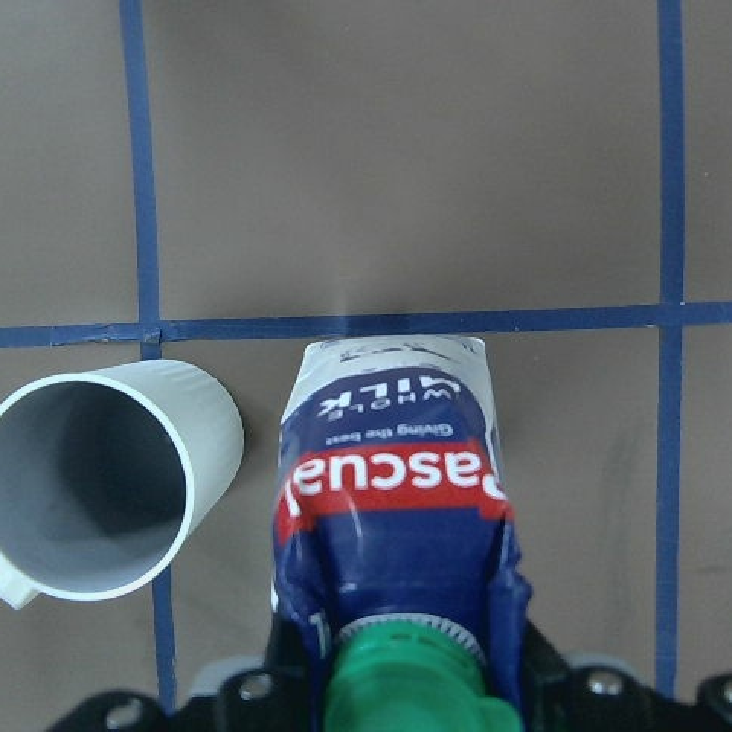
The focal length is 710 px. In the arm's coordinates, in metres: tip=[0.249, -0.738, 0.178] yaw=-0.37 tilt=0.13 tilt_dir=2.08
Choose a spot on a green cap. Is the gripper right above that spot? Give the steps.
Green cap: pixel (407, 679)
Spot straight below the gripper: (393, 621)
Offset right in the picture ≈ 0.004 m
Offset up in the picture ≈ 0.007 m, after correcting for the viewing angle (in raw pixels, the point is below the landing spot)
Picture right, in the arm's axes = (cos(yaw), sin(yaw)) = (cos(-0.37), sin(-0.37)) = (0.932, -0.362)
Picture up, in the arm's axes = (-sin(yaw), cos(yaw)) = (0.362, 0.932)
Move = offset right × picture right + offset up × picture up = 0.004 × (0.932, -0.362) + 0.007 × (0.362, 0.932) = (0.006, 0.005) m
New position = tip + move = (0.249, -0.738) + (0.006, 0.005) = (0.255, -0.733) m
Distance to move = √(0.006² + 0.005²) = 0.008 m
Lined up (within 0.02 m)? 0.008 < 0.02, so yes
